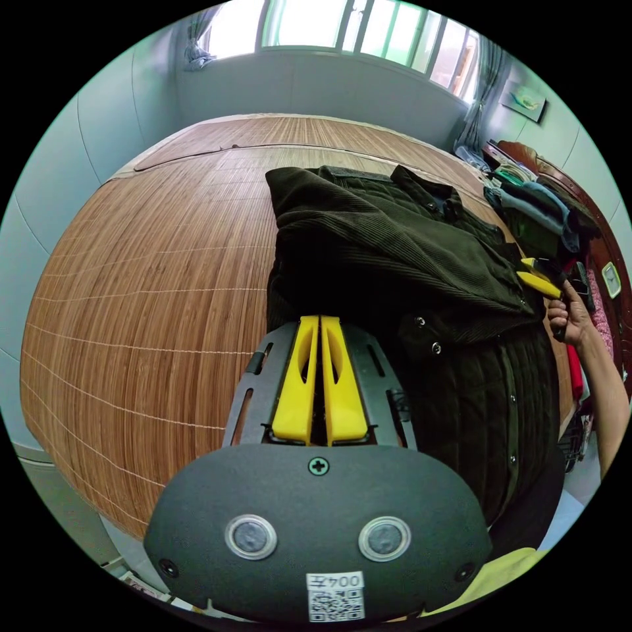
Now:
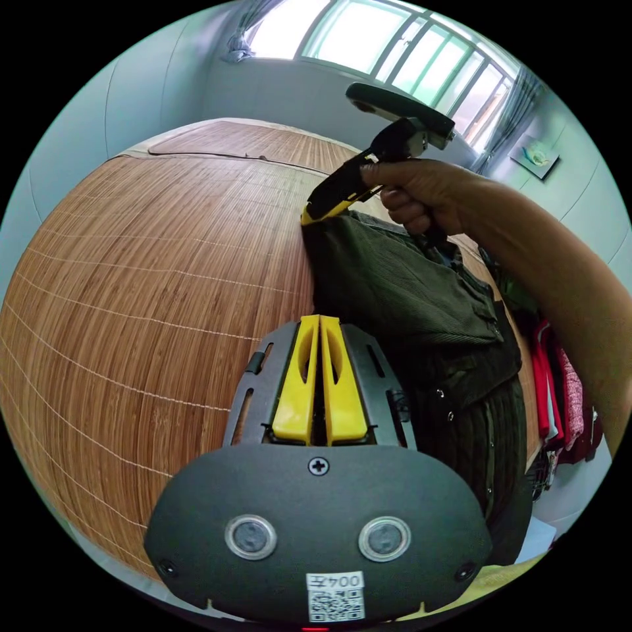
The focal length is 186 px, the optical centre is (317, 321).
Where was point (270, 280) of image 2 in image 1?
[233, 240]
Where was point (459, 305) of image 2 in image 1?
[452, 239]
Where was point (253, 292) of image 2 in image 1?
[218, 253]
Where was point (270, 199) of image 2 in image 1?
[239, 177]
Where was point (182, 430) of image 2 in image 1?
[156, 373]
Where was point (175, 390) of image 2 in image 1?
[154, 340]
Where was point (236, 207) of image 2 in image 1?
[210, 192]
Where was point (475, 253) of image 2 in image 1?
[479, 198]
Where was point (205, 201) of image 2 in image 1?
[182, 195]
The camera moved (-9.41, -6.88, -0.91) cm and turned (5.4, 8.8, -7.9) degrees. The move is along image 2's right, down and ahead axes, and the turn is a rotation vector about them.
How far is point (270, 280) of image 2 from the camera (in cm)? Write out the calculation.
In image 1: (233, 240)
Lens distortion: too large to triangulate
Depth ~ 28.0 cm
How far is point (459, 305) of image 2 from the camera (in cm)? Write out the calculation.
In image 1: (452, 239)
Lens distortion: too large to triangulate
Depth ~ 39.3 cm
